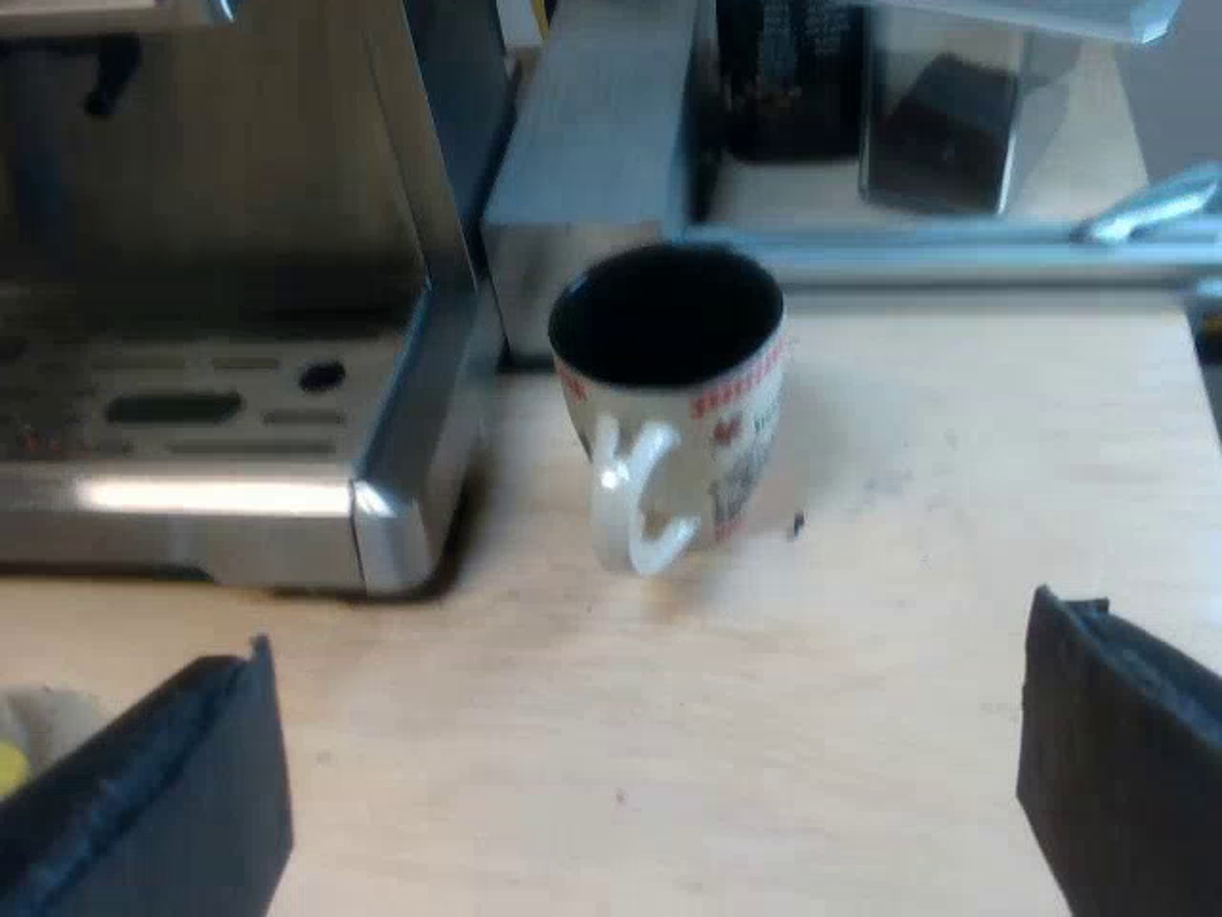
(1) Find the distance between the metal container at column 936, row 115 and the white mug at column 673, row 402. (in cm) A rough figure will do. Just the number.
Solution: 29
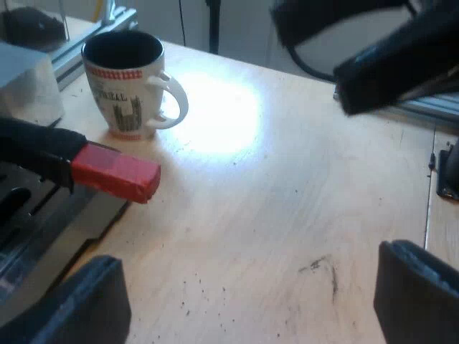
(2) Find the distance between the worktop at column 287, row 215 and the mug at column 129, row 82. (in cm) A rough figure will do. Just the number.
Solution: 20
